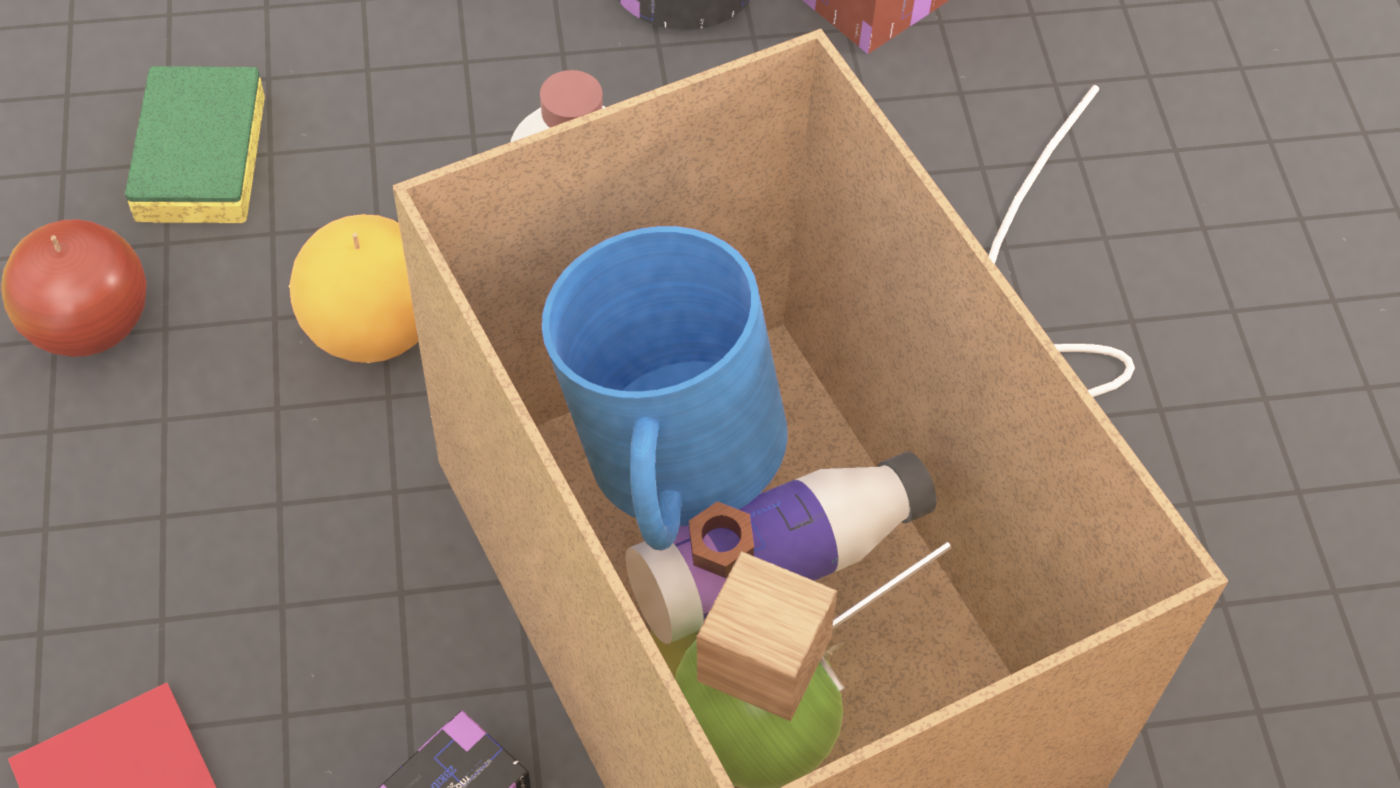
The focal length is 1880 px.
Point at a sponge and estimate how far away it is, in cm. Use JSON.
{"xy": [196, 145], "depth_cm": 102.3}
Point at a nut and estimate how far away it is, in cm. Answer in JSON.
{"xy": [716, 521], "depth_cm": 79.2}
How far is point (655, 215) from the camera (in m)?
0.861
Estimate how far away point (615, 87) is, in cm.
108.8
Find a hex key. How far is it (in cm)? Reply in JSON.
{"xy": [872, 597], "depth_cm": 77.9}
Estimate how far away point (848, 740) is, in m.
0.871
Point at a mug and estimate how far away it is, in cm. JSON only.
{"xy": [660, 339], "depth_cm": 84.2}
